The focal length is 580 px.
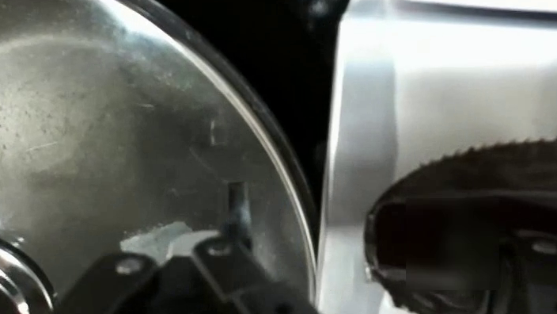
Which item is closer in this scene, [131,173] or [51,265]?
[51,265]

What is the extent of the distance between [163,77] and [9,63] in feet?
0.258

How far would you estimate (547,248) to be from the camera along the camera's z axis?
0.127 m

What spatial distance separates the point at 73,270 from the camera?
0.230 meters

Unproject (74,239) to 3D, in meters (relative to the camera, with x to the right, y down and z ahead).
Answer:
(-0.114, 0.046, 0.317)

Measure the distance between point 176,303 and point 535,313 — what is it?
64mm

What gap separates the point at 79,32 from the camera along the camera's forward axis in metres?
0.255

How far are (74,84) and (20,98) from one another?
32mm

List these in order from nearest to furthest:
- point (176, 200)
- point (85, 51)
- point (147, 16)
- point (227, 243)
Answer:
point (227, 243), point (147, 16), point (85, 51), point (176, 200)

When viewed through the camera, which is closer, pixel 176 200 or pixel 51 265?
pixel 51 265

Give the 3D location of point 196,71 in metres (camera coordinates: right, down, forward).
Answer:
(-0.029, -0.030, 0.206)

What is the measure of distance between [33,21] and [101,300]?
0.183 meters

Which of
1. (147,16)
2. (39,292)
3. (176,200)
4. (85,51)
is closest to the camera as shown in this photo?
(147,16)

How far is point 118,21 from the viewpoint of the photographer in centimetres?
21.4

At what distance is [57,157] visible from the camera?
30.2 centimetres

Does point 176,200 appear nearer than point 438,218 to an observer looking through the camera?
No

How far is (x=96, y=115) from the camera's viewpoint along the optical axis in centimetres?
28.8

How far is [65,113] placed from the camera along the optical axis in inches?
11.40

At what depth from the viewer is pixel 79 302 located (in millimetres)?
103

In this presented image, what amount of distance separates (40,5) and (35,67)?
5.7 cm

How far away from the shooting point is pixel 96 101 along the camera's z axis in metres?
0.284

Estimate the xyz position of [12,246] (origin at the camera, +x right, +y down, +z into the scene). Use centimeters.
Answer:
(-10.5, 3.5, 22.3)

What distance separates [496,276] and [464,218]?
15 mm
